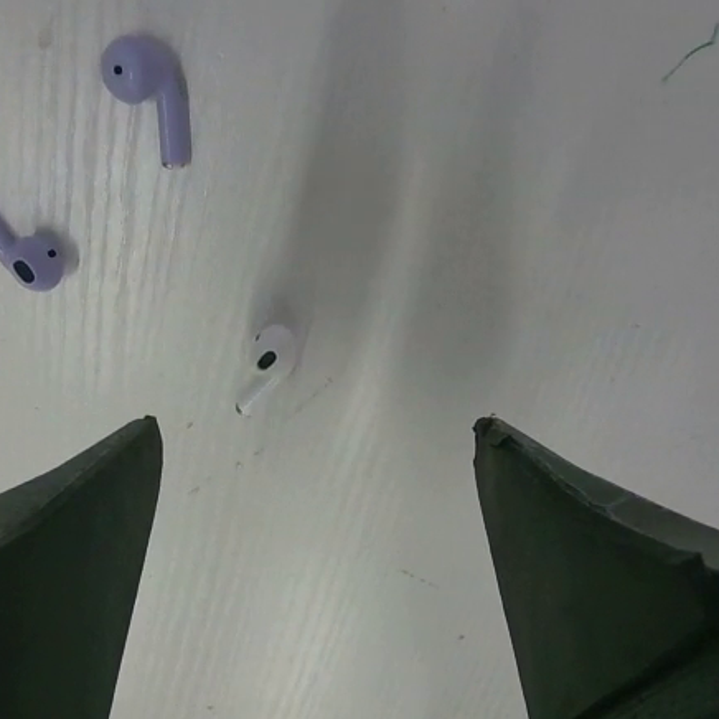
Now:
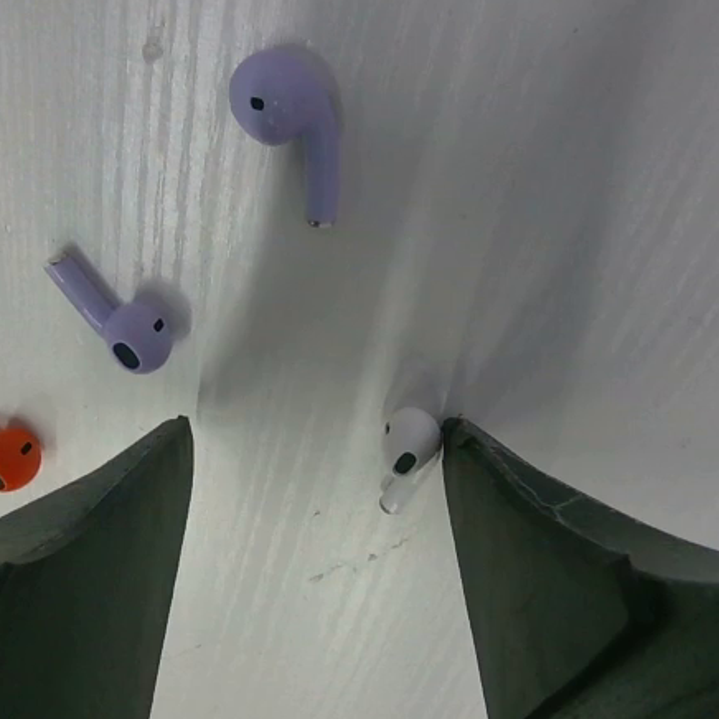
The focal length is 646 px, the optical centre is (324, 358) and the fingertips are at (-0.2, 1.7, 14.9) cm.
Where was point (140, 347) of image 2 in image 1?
[36, 266]
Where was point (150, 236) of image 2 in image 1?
[46, 184]
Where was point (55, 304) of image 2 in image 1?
out of view
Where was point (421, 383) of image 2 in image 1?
[279, 305]
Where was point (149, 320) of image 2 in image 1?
[44, 248]
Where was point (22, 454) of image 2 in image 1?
out of view
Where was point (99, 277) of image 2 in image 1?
[4, 219]
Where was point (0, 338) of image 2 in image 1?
out of view
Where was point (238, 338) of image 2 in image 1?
[117, 266]
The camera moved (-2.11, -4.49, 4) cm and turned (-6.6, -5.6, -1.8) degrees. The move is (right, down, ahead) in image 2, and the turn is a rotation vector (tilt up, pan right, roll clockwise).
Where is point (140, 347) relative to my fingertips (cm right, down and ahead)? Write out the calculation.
Same point in image 1: (36, 266)
Lens distortion: small
With the camera's turn undone = (36, 266) rotated by (6.6, 5.6, 1.8) degrees = (107, 185)
Shift in y = 185 − 347 = -162 px
Pixels from centre = 185 − 358 = -173 px
Depth = (focal length × move down − pixels from centre × move ahead) / shift = (646 × (-4.49) − (-173) × 4) / (-162) = (-2900.54 − (-692)) / (-162) = -2208.54 / (-162) = 13.6 cm
Right of the camera = (x − centre x) × depth / focal length = (140 − 324) × 13.6 / 646 = -3.9 cm
Down from the camera = (y − centre y) × depth / focal length = (347 − 358) × 13.6 / 646 = -0.2 cm
From the fingertips = (right, down, depth) − fingertips = (-3.9, -0.2, 13.6) − (-0.2, 1.7, 14.9) = (-3.7, -1.9, -1.3) cm
Between the fingers? no
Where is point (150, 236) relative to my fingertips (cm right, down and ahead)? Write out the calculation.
Same point in image 1: (46, 184)
Lens distortion: small
With the camera's turn undone = (46, 184) rotated by (6.6, 5.6, 1.8) degrees = (116, 101)
Shift in y = 101 − 236 = -135 px
Pixels from centre = 101 − 358 = -257 px
Depth = (focal length × move down − pixels from centre × move ahead) / shift = (646 × (-4.49) − (-257) × 4) / (-135) = (-2900.54 − (-1028)) / (-135) = -1872.54 / (-135) = 13.9 cm
Right of the camera = (x − centre x) × depth / focal length = (150 − 324) × 13.9 / 646 = -3.7 cm
Down from the camera = (y − centre y) × depth / focal length = (236 − 358) × 13.9 / 646 = -2.6 cm
From the fingertips = (right, down, depth) − fingertips = (-3.7, -2.6, 13.9) − (-0.2, 1.7, 14.9) = (-3.5, -4.3, -1.0) cm
Between the fingers? no
